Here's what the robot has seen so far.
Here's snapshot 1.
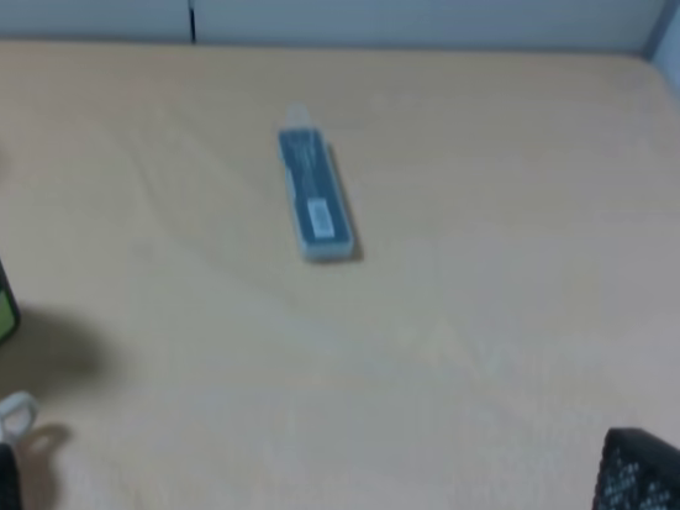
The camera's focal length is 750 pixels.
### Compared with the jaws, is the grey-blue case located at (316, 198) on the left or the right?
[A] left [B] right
[B]

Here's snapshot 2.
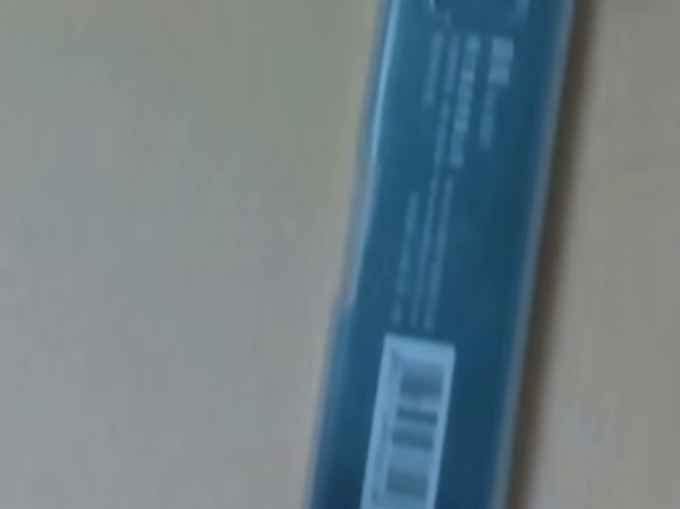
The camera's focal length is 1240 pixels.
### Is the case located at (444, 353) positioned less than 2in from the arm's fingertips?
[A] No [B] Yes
[A]

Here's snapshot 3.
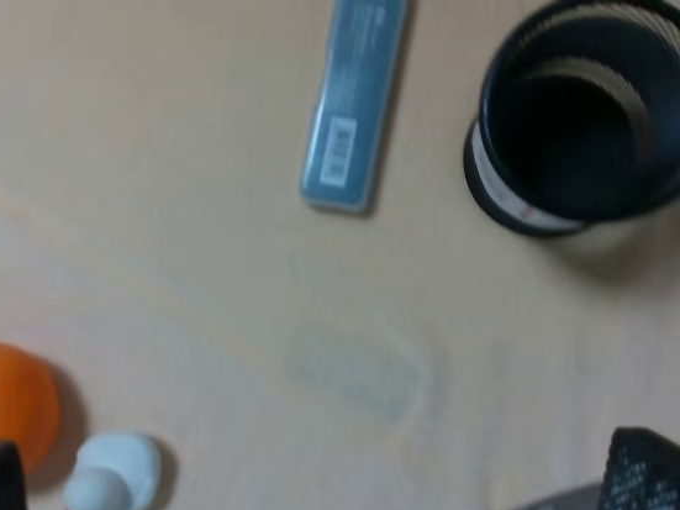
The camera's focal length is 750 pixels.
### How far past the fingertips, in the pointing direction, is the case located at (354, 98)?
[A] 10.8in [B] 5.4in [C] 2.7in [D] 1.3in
[A]

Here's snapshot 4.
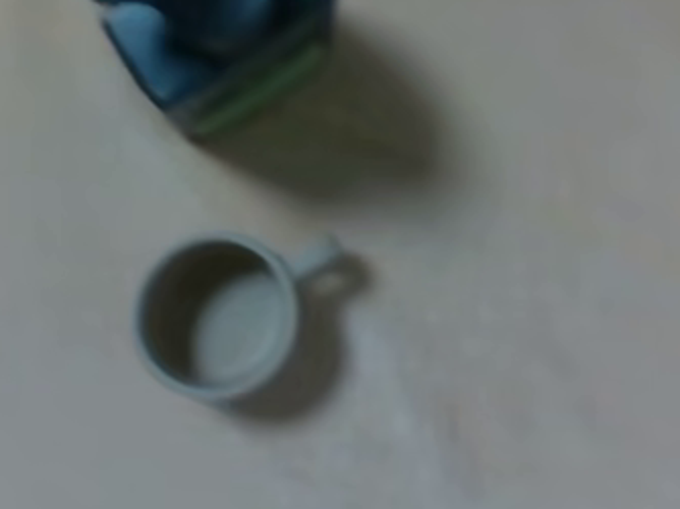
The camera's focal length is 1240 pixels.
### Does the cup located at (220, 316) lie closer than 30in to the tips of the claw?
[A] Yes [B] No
[A]

